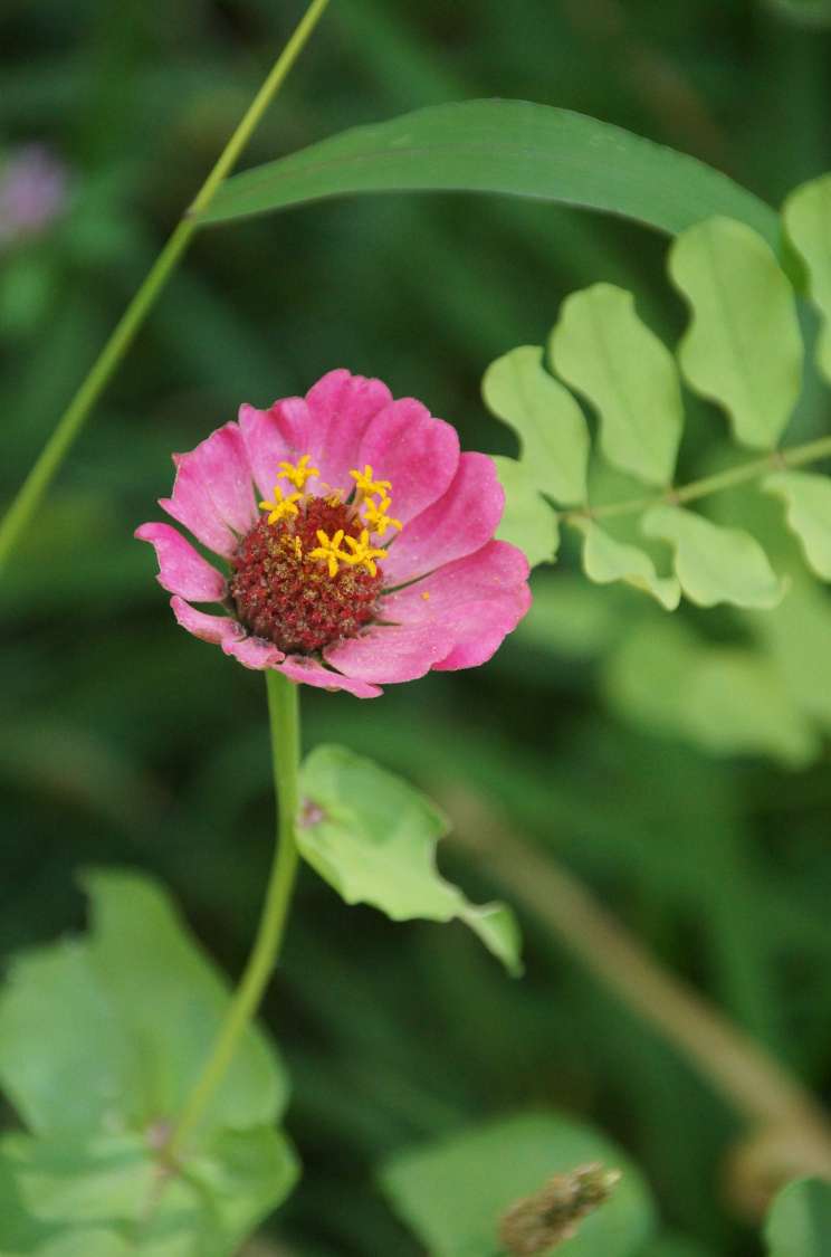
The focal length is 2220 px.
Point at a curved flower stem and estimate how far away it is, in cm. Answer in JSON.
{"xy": [269, 912], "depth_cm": 29.0}
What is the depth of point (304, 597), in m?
0.266
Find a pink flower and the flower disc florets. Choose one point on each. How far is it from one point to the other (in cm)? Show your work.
Pink flower: at (343, 541), depth ≈ 28.0 cm
Flower disc florets: at (303, 580), depth ≈ 26.7 cm
Offset in the image plane ≈ 0.7 cm
Depth offset = 28.0 − 26.7 = 1.3 cm
Straight-line distance = √(offset in the image plane² + depth offset²) = √(0.7² + 1.3²) = 1.5 cm
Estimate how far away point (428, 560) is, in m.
0.276
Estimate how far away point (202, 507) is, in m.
0.269
